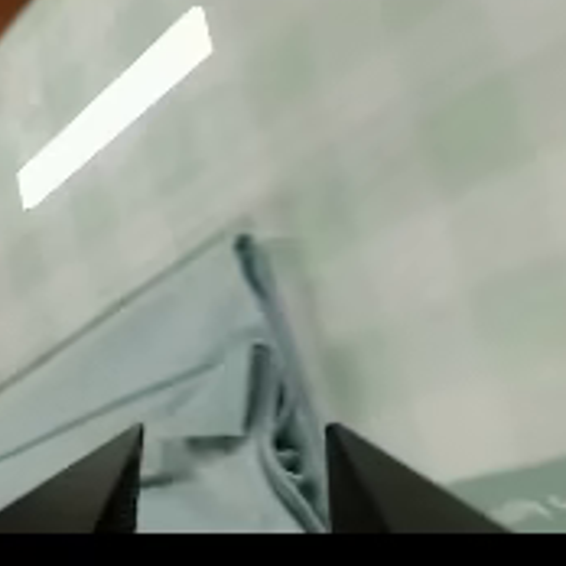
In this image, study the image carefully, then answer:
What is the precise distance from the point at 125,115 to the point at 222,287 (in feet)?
0.417

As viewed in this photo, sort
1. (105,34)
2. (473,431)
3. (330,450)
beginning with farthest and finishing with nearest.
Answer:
(105,34), (473,431), (330,450)

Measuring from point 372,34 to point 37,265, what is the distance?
282mm

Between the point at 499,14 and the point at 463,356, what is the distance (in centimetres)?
14.0

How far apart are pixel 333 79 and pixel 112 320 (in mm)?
204

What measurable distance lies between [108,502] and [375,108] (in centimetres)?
24.2

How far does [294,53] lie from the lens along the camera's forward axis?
368mm

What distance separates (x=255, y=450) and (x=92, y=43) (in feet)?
0.874

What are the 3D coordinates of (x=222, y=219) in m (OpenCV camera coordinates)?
(-0.032, -0.034, 0.400)

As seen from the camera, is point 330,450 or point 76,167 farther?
point 76,167

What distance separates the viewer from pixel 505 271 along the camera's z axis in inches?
12.33

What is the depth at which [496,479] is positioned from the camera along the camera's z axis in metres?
0.317

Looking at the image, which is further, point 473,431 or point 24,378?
point 24,378

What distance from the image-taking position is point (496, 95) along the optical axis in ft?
1.022

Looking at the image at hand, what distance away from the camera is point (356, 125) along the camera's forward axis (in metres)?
0.350

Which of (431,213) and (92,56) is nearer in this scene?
(431,213)

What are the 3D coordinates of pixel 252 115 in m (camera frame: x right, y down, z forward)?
(-0.016, -0.086, 0.385)

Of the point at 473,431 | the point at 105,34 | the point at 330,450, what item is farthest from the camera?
the point at 105,34

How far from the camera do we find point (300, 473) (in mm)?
377

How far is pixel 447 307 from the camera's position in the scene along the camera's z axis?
330 millimetres

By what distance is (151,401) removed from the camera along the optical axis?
1.446 feet

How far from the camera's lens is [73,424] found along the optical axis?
1.601ft

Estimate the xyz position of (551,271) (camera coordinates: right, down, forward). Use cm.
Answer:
(10.5, -0.4, 30.2)
